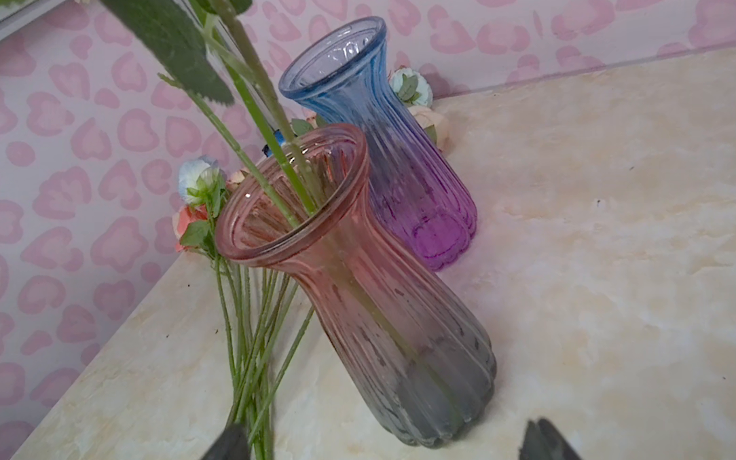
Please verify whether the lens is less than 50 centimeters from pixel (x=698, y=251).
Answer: yes
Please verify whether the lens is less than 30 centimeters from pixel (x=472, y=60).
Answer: no
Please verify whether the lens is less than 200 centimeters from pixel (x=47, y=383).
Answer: yes
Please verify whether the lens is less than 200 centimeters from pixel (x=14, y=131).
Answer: yes
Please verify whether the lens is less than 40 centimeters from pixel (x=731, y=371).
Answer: yes
